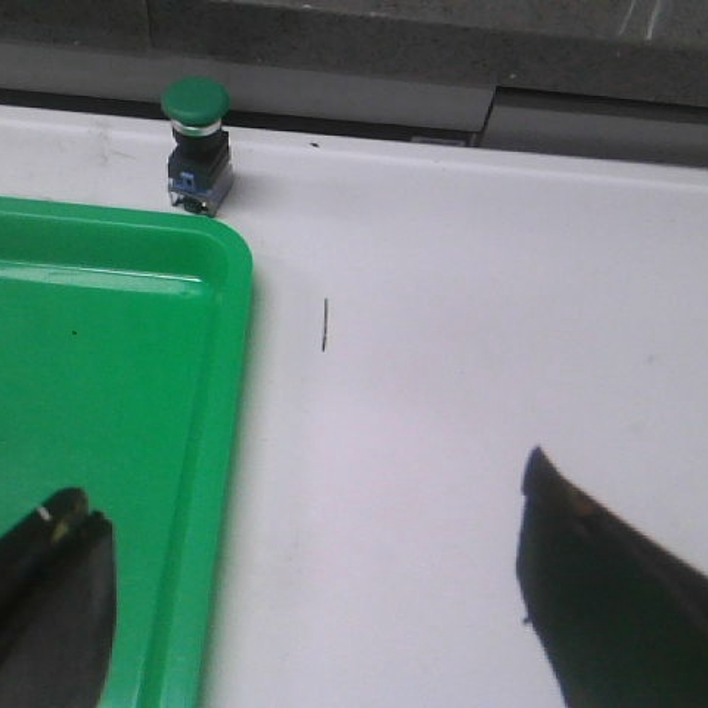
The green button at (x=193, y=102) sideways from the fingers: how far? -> left 6.2cm
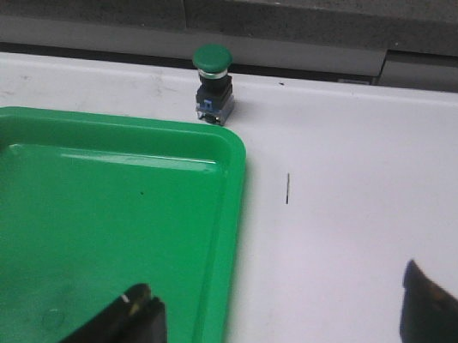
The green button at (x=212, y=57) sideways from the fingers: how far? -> left 6.2cm
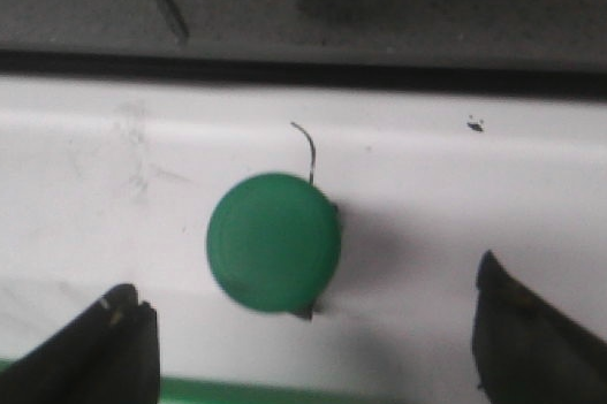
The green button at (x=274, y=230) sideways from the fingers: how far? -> left 1.0cm
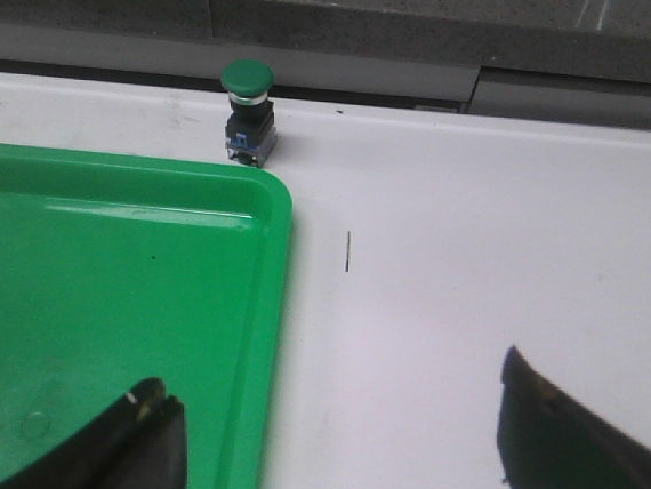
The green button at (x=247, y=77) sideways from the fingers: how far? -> left 6.2cm
